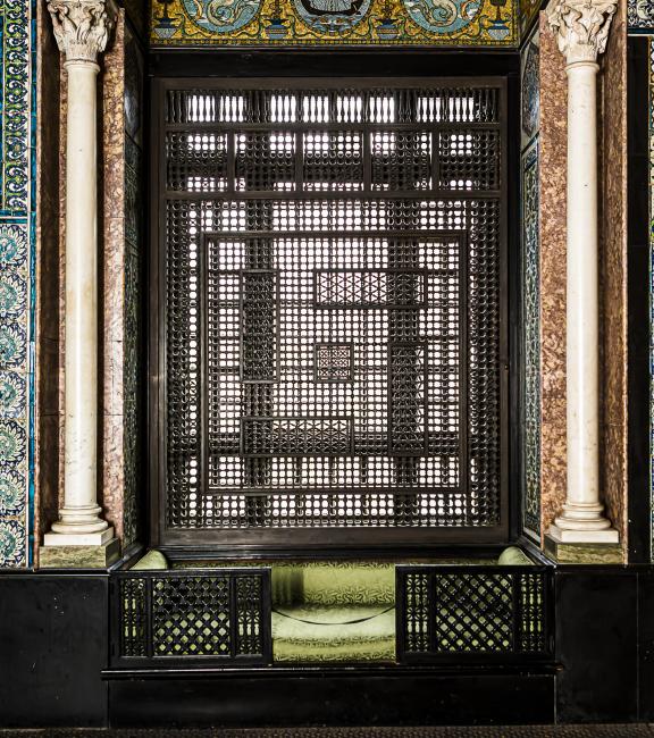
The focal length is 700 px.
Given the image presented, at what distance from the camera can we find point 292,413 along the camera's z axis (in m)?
4.33

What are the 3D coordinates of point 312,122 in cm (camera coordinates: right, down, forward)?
(-9, -155, 437)

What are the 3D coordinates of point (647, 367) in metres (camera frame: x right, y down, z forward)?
(1.64, -0.01, 3.55)

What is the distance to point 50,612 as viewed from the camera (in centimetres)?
354

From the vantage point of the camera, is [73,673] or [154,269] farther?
[154,269]

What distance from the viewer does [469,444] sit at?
434 centimetres

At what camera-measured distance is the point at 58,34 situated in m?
3.63

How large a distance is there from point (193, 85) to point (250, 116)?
41cm

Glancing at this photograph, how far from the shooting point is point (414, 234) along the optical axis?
432 cm

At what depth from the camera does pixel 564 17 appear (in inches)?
145

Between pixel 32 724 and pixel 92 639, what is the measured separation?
0.52m

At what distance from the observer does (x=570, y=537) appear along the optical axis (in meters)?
3.61

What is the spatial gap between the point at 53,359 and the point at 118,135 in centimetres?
130

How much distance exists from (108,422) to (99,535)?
63 cm

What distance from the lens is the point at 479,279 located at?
4.38 meters

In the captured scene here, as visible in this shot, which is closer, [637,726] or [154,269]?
[637,726]

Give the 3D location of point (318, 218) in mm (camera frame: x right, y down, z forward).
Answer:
(-53, -942, 4355)

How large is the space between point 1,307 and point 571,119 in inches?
124

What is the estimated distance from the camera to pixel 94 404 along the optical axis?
3695 mm

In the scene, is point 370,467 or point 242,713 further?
point 370,467

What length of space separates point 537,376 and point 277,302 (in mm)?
1617
